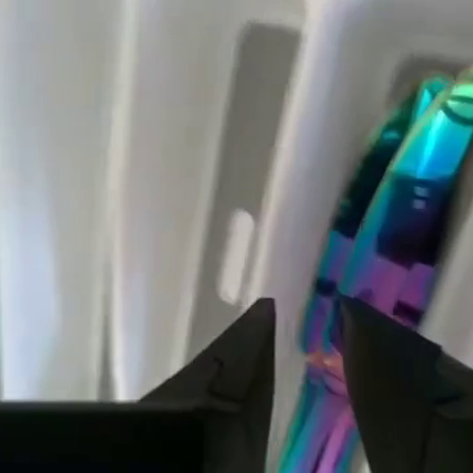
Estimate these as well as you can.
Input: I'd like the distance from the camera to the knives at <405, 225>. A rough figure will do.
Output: About 5 in from the camera.
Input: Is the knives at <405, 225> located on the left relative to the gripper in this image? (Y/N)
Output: N
